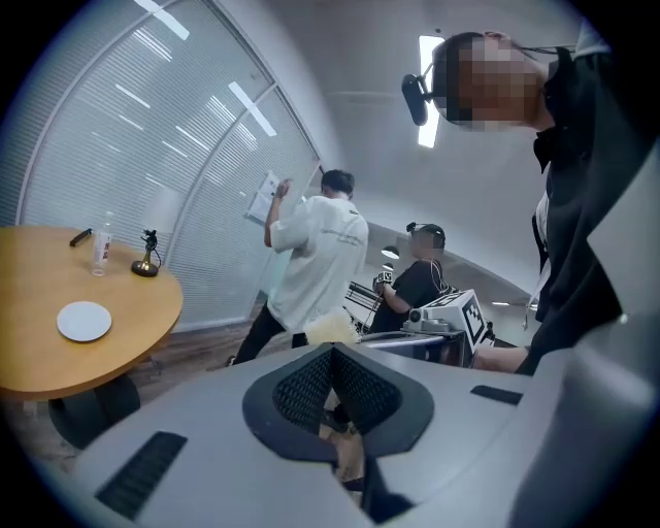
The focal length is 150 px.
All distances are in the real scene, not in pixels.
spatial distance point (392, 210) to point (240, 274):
2.5 metres
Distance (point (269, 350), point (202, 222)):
1.4 metres
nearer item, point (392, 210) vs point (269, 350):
point (269, 350)
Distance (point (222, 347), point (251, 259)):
0.9 metres
